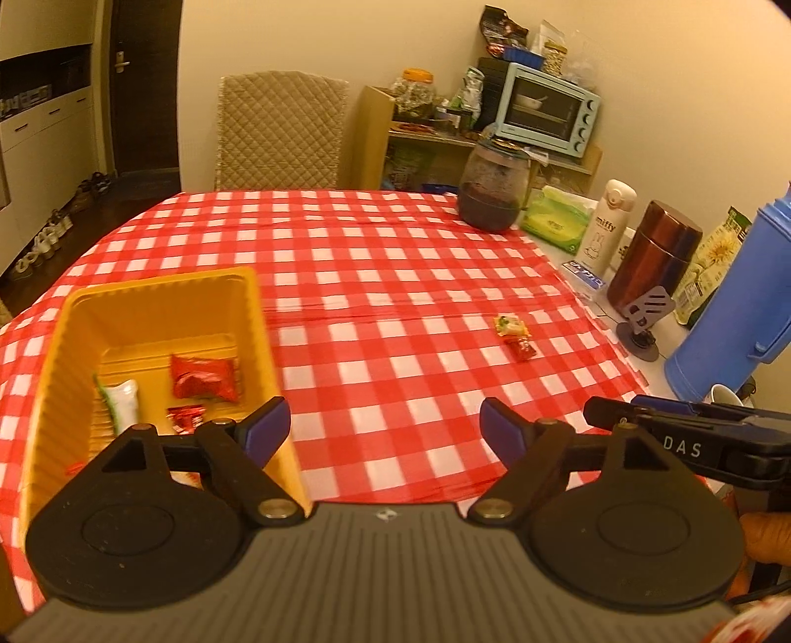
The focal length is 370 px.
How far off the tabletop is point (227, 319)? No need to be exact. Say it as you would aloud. eighteen millimetres
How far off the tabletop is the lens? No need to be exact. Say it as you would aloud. two hundred eighty-five millimetres
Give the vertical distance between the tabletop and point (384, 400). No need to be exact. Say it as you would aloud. zero millimetres
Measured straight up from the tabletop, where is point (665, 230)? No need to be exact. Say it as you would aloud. one hundred sixty-seven millimetres
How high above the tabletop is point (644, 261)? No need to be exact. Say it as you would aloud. one hundred millimetres
